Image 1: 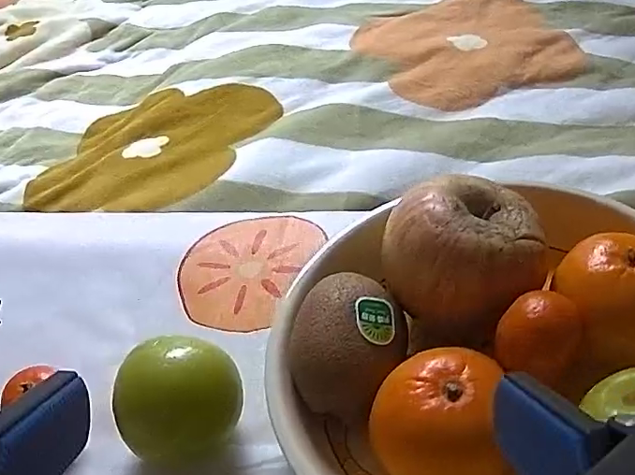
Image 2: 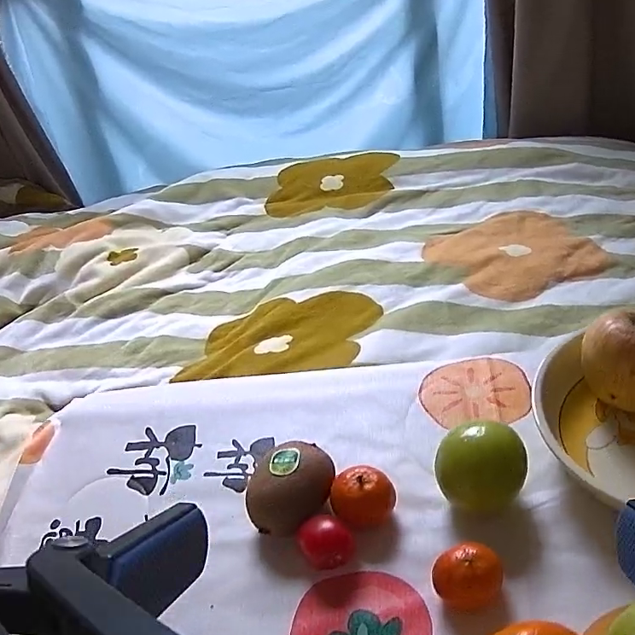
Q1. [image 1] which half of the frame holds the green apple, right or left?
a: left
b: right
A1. a

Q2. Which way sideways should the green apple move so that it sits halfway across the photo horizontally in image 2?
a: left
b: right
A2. a

